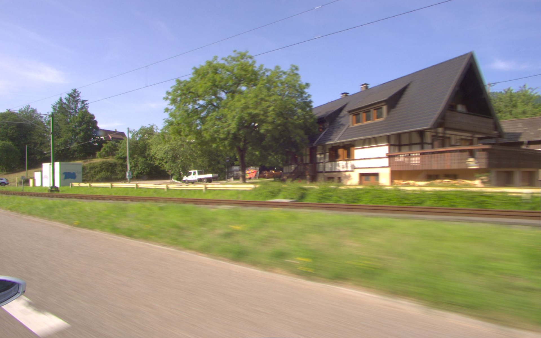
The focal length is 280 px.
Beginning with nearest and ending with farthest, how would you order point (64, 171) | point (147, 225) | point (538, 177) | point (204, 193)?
point (147, 225)
point (204, 193)
point (538, 177)
point (64, 171)

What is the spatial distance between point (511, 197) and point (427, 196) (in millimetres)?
2653

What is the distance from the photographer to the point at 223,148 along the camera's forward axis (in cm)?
2855

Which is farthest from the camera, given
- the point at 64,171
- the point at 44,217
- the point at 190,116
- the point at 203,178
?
the point at 203,178

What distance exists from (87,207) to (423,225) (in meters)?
9.95

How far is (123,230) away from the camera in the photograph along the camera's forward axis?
638 cm

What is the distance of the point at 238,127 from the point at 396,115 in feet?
43.8

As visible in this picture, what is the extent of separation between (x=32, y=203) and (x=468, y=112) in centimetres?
2859

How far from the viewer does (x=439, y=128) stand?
18.4 m

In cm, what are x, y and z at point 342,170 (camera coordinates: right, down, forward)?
(639, -32, 2462)

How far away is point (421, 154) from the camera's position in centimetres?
1817

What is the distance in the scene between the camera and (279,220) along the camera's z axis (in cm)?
571

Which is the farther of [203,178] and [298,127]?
[203,178]

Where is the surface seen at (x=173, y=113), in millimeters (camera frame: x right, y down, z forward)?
(-8886, -5318, 25298)

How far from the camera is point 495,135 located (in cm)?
2166

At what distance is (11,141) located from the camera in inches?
2892

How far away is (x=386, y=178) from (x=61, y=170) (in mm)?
36272

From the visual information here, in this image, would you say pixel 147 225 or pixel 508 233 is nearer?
pixel 508 233

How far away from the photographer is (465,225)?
4.72 meters

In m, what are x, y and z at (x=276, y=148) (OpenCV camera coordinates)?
(0.54, -2.42, 27.06)

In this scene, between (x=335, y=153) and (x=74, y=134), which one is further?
(x=74, y=134)

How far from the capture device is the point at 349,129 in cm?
2445

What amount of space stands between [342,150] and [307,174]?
4.36 meters
